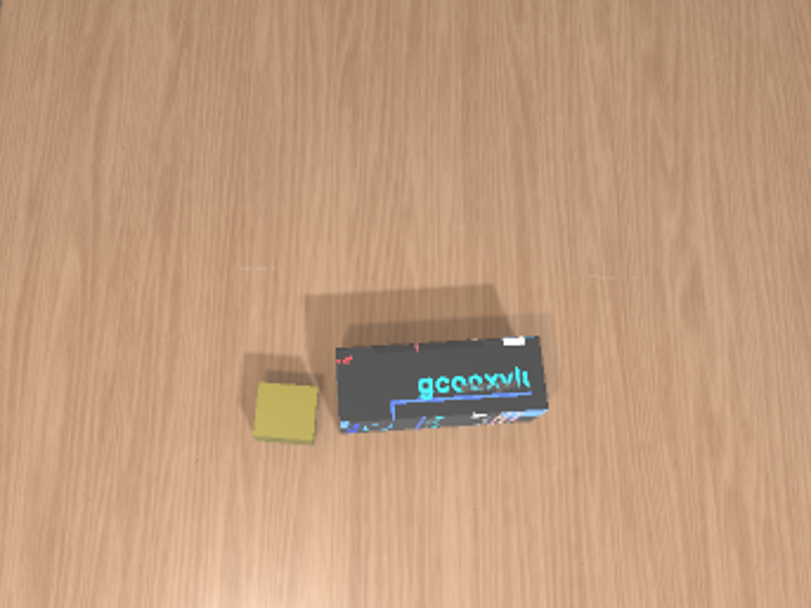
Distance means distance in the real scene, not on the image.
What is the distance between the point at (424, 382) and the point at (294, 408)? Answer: 9 centimeters
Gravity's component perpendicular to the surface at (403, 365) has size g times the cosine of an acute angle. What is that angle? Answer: 0 degrees
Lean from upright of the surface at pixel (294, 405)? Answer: 90 degrees
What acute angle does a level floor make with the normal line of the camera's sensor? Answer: 74 degrees
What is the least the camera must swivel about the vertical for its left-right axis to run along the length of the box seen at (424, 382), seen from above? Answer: 5 degrees
